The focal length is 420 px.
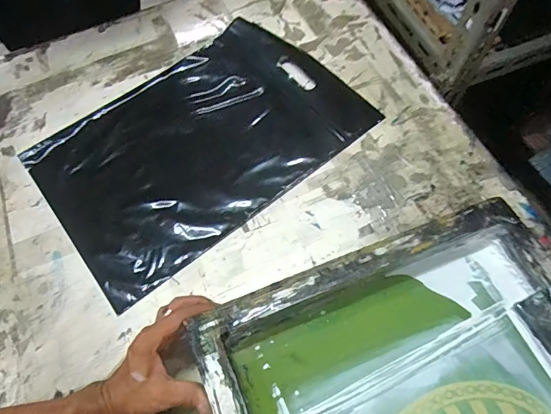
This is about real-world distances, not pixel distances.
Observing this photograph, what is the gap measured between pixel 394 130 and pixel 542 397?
37.4 centimetres

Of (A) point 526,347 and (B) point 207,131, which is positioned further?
(B) point 207,131

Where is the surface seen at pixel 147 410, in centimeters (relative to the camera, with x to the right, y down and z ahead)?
(-12.5, 19.8, 41.1)

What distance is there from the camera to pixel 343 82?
669 mm

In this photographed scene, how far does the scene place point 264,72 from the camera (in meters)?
0.684

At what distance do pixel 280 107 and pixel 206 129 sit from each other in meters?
0.119

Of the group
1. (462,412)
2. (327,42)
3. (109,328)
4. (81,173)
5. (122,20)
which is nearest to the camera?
(462,412)

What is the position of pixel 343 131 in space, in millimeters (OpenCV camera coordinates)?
(100, -112, 626)

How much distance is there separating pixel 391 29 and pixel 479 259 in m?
0.419

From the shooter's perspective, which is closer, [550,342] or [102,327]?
[550,342]

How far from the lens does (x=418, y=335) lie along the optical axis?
0.465 meters

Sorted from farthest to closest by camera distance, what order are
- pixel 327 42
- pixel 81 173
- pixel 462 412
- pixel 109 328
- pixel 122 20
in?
pixel 122 20 > pixel 327 42 > pixel 81 173 > pixel 109 328 > pixel 462 412

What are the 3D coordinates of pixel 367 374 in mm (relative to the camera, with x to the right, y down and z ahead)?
(96, 176, 443)

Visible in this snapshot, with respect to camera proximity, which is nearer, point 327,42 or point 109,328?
point 109,328

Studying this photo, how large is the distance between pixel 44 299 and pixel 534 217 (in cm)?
63.1

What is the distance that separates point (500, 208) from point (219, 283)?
35.0 centimetres

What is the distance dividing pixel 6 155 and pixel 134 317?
33.7 centimetres

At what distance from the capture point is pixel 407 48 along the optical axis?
2.271 ft

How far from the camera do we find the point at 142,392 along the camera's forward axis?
0.411 m

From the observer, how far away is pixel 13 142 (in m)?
0.653

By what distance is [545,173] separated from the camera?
0.783 metres

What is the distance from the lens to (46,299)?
0.529m

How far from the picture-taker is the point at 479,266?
1.656 feet
